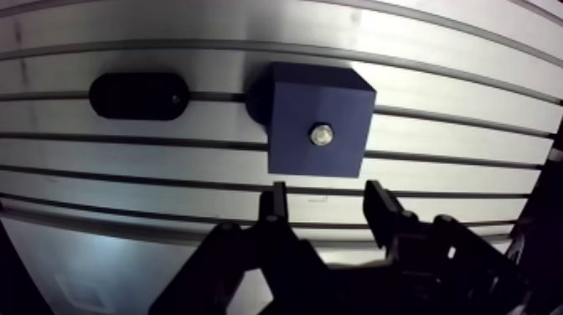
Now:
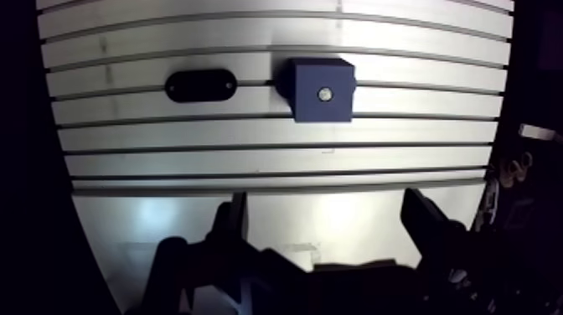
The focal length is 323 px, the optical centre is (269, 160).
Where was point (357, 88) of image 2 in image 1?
[373, 117]
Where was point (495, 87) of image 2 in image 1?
[547, 127]
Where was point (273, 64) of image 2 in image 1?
[246, 69]
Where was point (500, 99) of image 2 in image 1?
[550, 142]
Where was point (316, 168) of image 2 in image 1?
[299, 219]
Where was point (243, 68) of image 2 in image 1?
[201, 73]
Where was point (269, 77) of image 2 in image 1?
[238, 89]
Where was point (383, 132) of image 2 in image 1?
[398, 178]
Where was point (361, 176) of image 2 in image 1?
[359, 230]
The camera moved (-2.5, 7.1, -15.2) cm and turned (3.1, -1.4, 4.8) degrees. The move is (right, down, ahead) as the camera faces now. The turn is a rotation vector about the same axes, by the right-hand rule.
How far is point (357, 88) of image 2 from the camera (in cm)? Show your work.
Match in image 1: (373, 117)
Lens distortion: small
Without the rotation = (373, 117) rotated by (-3.1, 1.4, -4.8) degrees = (378, 126)
Disparity in y = 126 - 88 = 38 px
Pixels from centre = 126 - 160 = -34 px
Depth = (focal length · move down - pixels from centre · move ahead) / disparity = (323 · 7.1 - (-34) · (-15.2)) / 38 = (2293.3 - 516.8) / 38 = 1776.5 / 38 = 46.8 cm
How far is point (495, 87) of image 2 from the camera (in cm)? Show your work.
Match in image 1: (547, 127)
Lens distortion: too large to triangulate
Depth ≈ 45.8 cm
